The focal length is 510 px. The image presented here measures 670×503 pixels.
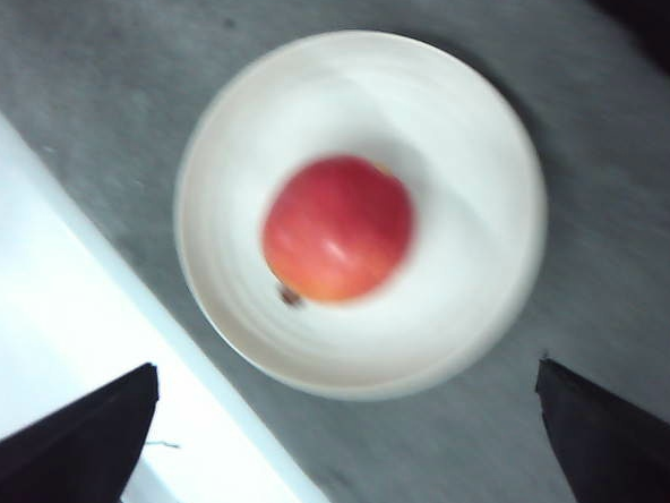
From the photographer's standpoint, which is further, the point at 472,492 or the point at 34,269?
the point at 34,269

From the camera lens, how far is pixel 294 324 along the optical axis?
307 mm

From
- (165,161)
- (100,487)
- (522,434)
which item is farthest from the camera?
(165,161)

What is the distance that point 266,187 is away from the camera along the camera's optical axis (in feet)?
1.004

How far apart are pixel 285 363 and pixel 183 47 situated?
197mm

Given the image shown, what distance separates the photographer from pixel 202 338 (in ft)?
1.083

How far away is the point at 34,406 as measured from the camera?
0.364 metres

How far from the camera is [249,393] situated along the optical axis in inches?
12.87

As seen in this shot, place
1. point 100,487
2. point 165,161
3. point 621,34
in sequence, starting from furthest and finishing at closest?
point 165,161 > point 621,34 > point 100,487

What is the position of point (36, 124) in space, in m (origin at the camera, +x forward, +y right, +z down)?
(0.339, -0.193, -0.082)

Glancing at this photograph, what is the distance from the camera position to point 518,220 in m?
0.267

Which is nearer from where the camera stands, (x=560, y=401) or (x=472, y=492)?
(x=560, y=401)

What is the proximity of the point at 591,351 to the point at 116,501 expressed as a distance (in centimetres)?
25.9

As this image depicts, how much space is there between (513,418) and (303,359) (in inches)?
4.95

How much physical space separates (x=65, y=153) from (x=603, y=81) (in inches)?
12.69

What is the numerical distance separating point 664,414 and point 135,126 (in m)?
0.351

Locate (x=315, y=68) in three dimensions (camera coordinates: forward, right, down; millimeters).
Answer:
(280, -11, -100)

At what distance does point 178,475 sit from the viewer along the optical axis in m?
0.344

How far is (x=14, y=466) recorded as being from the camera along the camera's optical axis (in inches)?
3.07

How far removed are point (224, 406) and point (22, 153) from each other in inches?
8.39

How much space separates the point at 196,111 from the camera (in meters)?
0.314

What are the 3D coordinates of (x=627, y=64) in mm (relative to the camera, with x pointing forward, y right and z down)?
(260, 150, -96)

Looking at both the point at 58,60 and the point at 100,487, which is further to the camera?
the point at 58,60
